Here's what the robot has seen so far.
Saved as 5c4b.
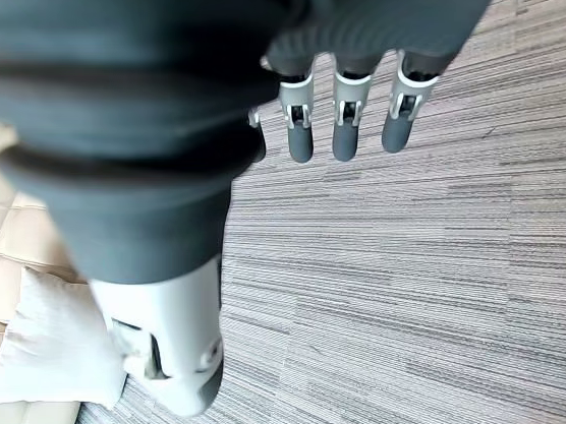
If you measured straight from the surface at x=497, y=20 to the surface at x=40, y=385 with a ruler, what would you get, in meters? 1.485 m
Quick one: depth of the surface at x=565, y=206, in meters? 0.519 m
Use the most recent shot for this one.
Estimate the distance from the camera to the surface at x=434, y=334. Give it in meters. 0.577 m
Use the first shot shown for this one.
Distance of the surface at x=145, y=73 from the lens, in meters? 0.044 m
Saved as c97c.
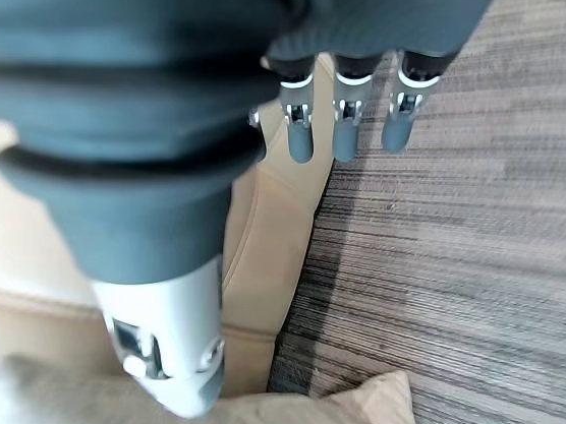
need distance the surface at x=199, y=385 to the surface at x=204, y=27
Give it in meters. 0.081 m
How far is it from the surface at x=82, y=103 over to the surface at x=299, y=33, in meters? 0.043 m
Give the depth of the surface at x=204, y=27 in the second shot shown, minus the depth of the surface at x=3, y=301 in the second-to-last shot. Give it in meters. -0.954 m
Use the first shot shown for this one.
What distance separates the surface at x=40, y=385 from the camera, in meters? 0.907 m
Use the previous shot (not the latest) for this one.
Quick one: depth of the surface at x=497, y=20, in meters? 0.693 m
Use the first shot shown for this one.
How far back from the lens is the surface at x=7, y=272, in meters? 1.041 m
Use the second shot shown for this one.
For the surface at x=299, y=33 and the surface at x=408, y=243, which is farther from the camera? The surface at x=408, y=243
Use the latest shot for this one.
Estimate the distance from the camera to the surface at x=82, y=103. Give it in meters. 0.043 m
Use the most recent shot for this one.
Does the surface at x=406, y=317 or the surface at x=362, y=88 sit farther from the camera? The surface at x=406, y=317
